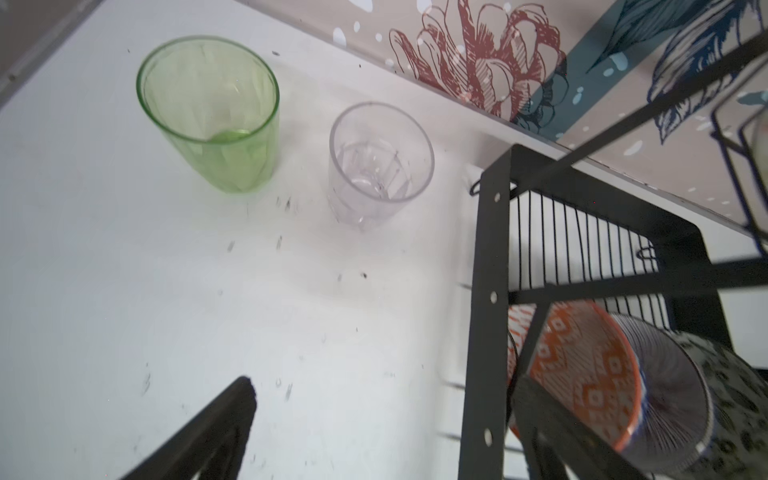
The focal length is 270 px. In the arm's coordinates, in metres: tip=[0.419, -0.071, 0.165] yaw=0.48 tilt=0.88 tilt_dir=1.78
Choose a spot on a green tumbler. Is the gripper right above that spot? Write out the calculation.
Green tumbler: at (206, 85)
Spot straight below the gripper: (324, 366)
Offset right in the picture: about -0.113 m
Offset up in the picture: about 0.194 m
Picture right, in the arm's axes = (cos(yaw), sin(yaw)) = (cos(0.48), sin(0.48)) = (0.887, 0.462)
Picture up, in the arm's axes = (-sin(yaw), cos(yaw)) = (-0.462, 0.887)
Move = offset right * picture right + offset up * picture up = -0.113 * (0.887, 0.462) + 0.194 * (-0.462, 0.887) = (-0.190, 0.120) m
New position = tip + move = (0.419, -0.071) + (-0.190, 0.120) = (0.229, 0.049) m
Length of the move = sqrt((-0.190)^2 + 0.120^2) = 0.225 m
Lined up (within 0.02 m)? 0.225 >= 0.02, so no
